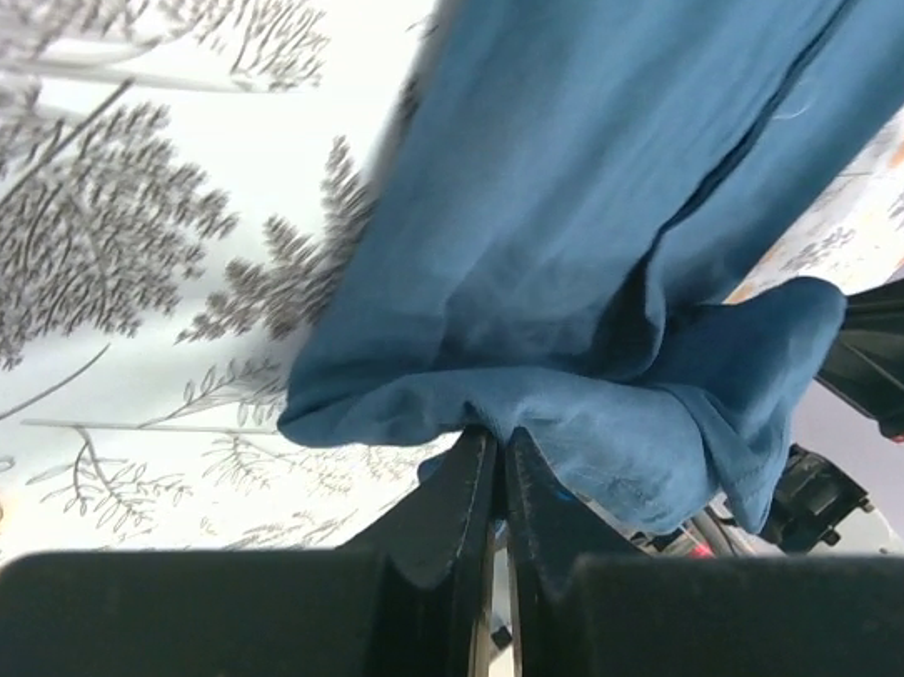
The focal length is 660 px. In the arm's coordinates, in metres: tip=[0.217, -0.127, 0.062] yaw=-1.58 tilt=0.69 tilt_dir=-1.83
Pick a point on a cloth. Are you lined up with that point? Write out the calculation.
Cloth: pixel (597, 175)
Where the gripper would land, going straight down: (399, 318)
Error right in the image ≈ 0.066 m
Error up in the image ≈ 0.011 m
Image right, in the arm's axes = (cos(yaw), sin(yaw)) = (cos(-1.58), sin(-1.58)) = (-0.009, -1.000)
Image up, in the arm's axes = (-sin(yaw), cos(yaw)) = (1.000, -0.009)
Move = error right * image right + error up * image up = 0.066 * (-0.009, -1.000) + 0.011 * (1.000, -0.009) = (0.010, -0.066) m
New position = tip + move = (0.217, -0.127) + (0.010, -0.066) = (0.227, -0.193) m
Distance to move = sqrt(0.010^2 + (-0.066)^2) = 0.067 m
Lined up (within 0.02 m)? 0.067 >= 0.02, so no
